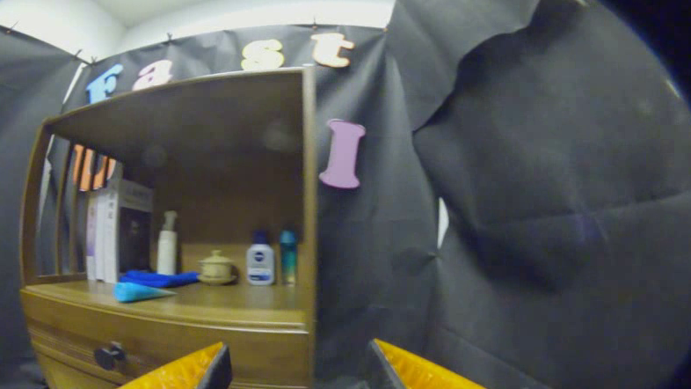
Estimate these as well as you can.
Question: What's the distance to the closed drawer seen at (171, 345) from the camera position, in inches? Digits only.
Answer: 9.9

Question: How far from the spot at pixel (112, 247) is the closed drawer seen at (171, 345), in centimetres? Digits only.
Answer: 36.9

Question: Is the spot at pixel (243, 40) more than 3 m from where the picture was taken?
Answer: no

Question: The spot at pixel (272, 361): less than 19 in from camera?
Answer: yes

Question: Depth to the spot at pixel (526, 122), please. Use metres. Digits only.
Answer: 0.479

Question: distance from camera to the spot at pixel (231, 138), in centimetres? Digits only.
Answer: 59.0

